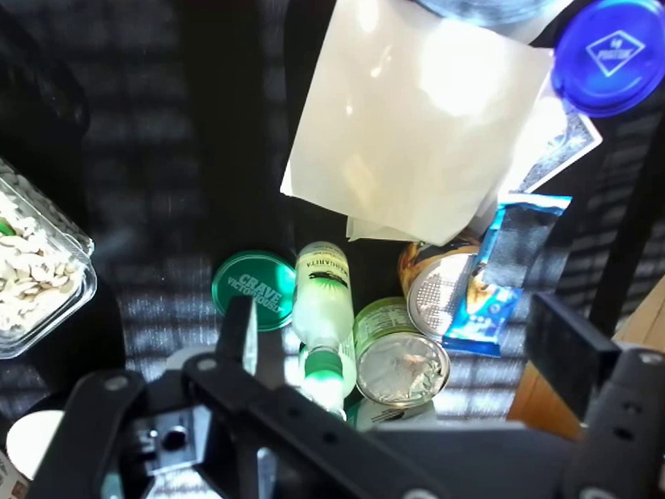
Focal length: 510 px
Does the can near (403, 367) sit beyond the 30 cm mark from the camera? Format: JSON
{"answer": true}
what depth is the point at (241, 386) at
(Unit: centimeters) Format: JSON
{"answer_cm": 10.4}
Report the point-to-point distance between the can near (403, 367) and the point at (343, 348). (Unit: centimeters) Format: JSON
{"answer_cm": 11.4}
